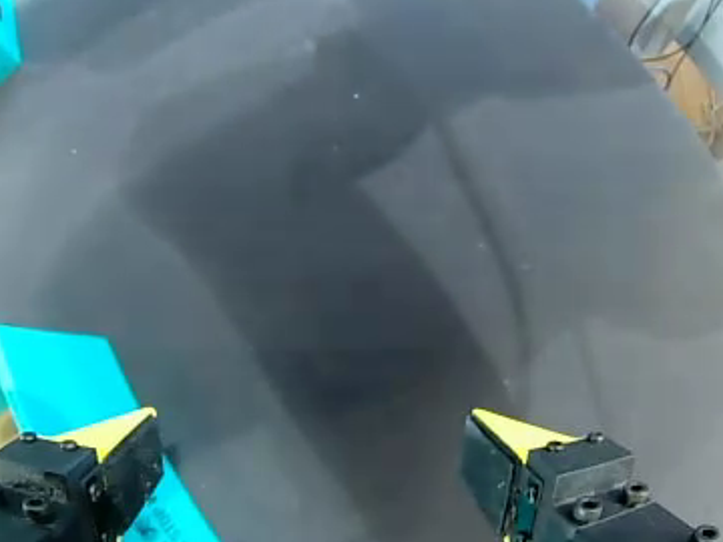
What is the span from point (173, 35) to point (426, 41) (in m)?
0.274

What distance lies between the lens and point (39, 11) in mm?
403

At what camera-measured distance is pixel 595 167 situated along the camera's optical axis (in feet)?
1.171

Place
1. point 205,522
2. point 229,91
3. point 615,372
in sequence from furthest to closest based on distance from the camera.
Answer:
point 229,91 → point 615,372 → point 205,522

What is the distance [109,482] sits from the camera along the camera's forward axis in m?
0.073

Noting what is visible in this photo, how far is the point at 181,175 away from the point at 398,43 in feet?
0.809

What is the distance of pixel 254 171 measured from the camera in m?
0.352

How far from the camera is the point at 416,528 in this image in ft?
0.985

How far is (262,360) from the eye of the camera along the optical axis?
0.324m

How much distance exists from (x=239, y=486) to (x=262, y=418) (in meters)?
0.063

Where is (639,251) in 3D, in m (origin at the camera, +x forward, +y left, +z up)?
(0.343, -0.267, 0.015)

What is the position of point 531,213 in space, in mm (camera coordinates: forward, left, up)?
(348, -149, 48)

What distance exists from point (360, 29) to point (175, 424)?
1.346ft

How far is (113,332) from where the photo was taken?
0.325 metres

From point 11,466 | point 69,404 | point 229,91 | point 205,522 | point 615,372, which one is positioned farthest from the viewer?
point 229,91

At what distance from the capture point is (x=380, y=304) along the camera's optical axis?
0.333 meters

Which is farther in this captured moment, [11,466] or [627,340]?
[627,340]

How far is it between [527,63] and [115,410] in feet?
1.623

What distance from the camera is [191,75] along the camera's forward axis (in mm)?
372

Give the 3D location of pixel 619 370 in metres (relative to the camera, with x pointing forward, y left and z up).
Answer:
(0.324, -0.234, -0.089)

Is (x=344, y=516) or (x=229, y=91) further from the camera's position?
(x=229, y=91)

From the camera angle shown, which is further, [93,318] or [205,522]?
[93,318]

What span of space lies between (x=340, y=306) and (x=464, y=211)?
0.129m
